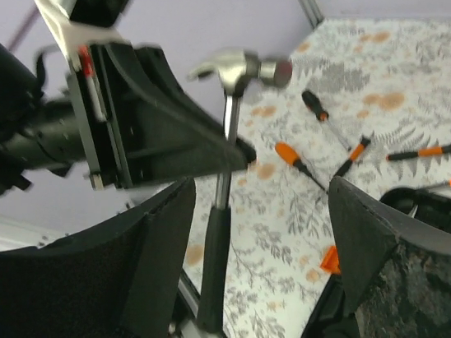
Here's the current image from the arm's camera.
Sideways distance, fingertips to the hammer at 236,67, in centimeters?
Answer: left: 1.5 centimeters
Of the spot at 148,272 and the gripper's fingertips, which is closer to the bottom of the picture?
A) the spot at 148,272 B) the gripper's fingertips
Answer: A)
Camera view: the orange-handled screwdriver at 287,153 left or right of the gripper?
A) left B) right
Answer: B)
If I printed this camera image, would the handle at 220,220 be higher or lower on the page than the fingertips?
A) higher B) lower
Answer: B)
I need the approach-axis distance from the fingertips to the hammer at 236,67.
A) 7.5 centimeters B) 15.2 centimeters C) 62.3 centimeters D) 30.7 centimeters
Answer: A)
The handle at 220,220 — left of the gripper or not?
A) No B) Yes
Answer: B)
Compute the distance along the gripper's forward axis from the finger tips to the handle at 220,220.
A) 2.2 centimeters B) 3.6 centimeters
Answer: A)
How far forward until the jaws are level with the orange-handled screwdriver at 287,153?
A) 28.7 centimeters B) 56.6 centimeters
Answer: A)
